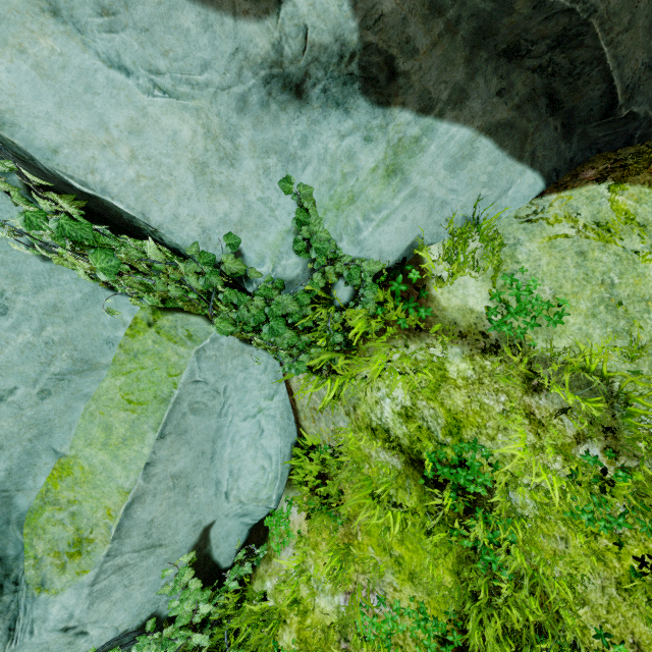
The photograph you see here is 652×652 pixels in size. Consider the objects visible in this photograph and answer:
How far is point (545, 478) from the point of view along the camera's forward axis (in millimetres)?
2539

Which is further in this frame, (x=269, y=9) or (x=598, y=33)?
(x=598, y=33)

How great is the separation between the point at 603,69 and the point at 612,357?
206 cm

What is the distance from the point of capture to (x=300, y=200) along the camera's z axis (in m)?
2.57

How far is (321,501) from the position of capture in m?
3.79

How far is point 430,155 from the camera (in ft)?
8.41

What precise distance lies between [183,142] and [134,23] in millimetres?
594

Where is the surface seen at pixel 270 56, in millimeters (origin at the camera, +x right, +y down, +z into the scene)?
(-349, -1692, 2047)

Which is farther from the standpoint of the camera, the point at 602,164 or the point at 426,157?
the point at 602,164

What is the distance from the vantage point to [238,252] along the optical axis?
264 centimetres

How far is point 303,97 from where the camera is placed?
236cm

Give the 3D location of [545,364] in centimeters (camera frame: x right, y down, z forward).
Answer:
(187, 33, 278)

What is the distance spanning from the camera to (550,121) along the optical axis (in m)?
2.66

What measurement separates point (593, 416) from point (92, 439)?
168 inches

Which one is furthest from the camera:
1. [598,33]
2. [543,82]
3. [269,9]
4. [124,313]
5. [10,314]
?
[124,313]

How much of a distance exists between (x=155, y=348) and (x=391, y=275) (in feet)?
7.91

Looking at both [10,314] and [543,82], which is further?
[10,314]

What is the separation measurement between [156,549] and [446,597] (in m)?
2.82

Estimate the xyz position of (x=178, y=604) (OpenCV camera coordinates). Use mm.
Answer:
(-1447, 2739, 3205)

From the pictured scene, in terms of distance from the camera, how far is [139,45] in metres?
1.89

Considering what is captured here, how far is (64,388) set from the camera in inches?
118

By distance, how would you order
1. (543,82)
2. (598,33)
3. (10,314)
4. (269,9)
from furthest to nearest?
1. (10,314)
2. (543,82)
3. (598,33)
4. (269,9)

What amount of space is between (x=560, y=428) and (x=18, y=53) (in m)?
4.32
